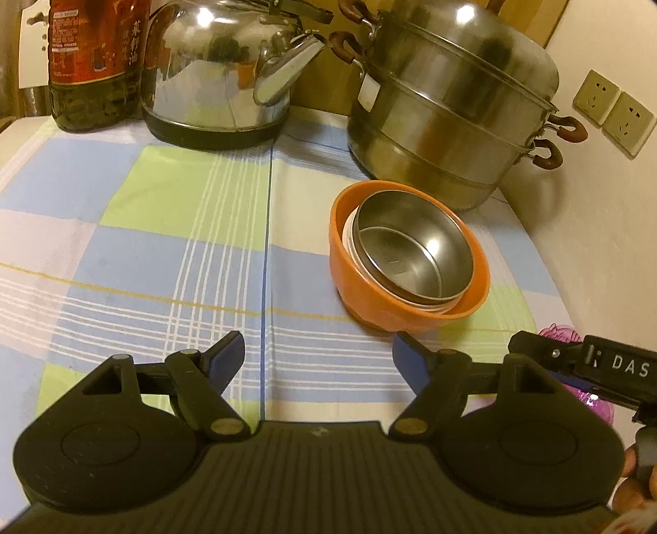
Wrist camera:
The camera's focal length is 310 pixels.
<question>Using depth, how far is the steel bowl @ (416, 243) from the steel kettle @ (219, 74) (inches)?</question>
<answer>About 11.5 inches.</answer>
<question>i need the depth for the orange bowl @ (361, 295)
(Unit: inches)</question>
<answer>The depth is 8.7 inches.</answer>
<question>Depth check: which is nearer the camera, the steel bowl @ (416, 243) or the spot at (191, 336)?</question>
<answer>I'd say the spot at (191, 336).</answer>
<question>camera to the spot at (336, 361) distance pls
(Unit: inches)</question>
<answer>Depth: 9.9 inches.</answer>
